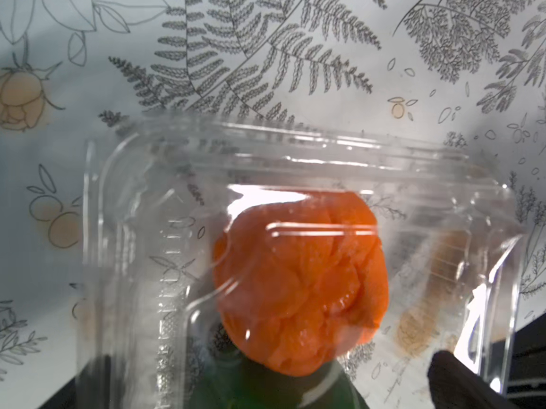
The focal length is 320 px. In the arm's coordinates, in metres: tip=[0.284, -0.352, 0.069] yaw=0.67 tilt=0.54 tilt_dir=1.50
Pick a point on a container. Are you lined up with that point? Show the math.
Container: pixel (162, 292)
Where the gripper would land: (267, 362)
Offset right in the picture ≈ -0.027 m
Offset up in the picture ≈ 0.009 m
Picture right, in the arm's axes = (cos(yaw), sin(yaw)) = (cos(0.67), sin(0.67)) = (0.784, 0.621)
Picture up, in the arm's axes = (-sin(yaw), cos(yaw)) = (-0.621, 0.784)
Move = offset right × picture right + offset up × picture up = -0.027 × (0.784, 0.621) + 0.009 × (-0.621, 0.784) = (-0.027, -0.010) m
Goal = tip + move = (0.284, -0.352) + (-0.027, -0.010) = (0.257, -0.362) m
Distance to move = √((-0.027)² + (-0.010)²) = 0.029 m
Lined up (within 0.02 m)? 0.029 ≥ 0.02, so no
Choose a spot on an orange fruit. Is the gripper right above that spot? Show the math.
Orange fruit: pixel (310, 316)
Where the gripper would land: (267, 362)
Offset right in the picture ≈ 0.014 m
Offset up in the picture ≈ 0.010 m
Picture right, in the arm's axes = (cos(yaw), sin(yaw)) = (cos(0.67), sin(0.67)) = (0.784, 0.621)
Picture up, in the arm's axes = (-sin(yaw), cos(yaw)) = (-0.621, 0.784)
Move = offset right × picture right + offset up × picture up = 0.014 × (0.784, 0.621) + 0.010 × (-0.621, 0.784) = (0.005, 0.017) m
Goal = tip + move = (0.284, -0.352) + (0.005, 0.017) = (0.289, -0.335) m
Distance to move = √(0.005² + 0.017²) = 0.018 m
Lined up (within 0.02 m)? 0.018 < 0.02, so yes
